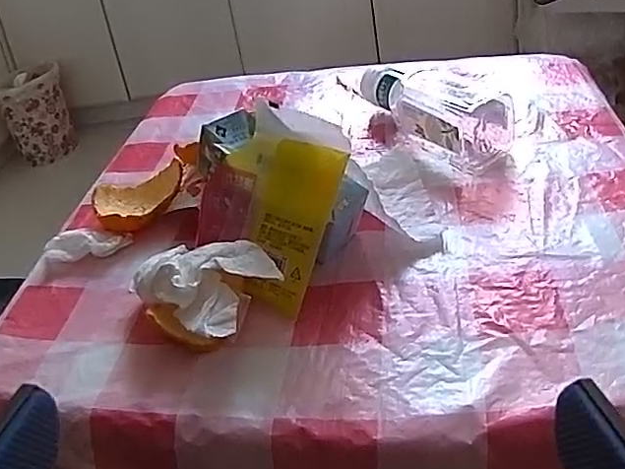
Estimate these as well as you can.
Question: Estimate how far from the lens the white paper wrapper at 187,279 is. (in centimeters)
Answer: 35.9 centimeters

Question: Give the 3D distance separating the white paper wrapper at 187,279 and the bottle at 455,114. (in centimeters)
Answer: 25.1 centimeters

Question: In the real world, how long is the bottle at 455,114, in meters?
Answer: 0.154 meters

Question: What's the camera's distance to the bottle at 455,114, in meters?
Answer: 0.470 meters

